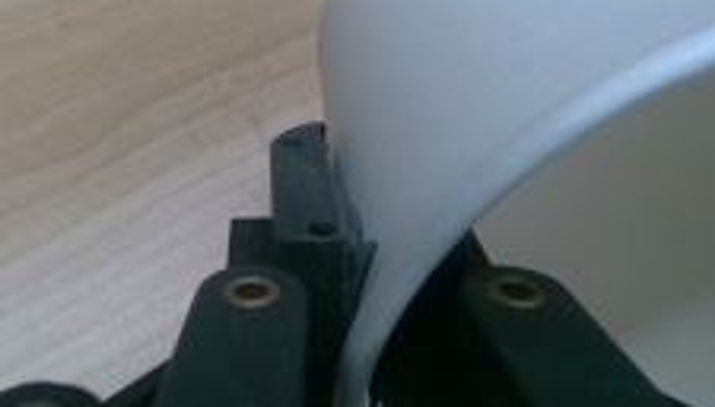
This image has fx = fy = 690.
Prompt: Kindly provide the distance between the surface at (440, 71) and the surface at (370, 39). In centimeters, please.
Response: 3.5

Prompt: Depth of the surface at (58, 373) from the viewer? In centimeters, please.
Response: 18.1

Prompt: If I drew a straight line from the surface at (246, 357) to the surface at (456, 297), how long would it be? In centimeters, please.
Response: 2.9

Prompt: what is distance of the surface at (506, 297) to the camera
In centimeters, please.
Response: 7.9

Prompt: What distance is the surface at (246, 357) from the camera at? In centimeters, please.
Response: 6.4

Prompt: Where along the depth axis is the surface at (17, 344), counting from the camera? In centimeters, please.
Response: 18.1

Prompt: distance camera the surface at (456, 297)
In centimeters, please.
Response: 8.3

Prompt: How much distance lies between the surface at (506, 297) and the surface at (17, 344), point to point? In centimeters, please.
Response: 15.2

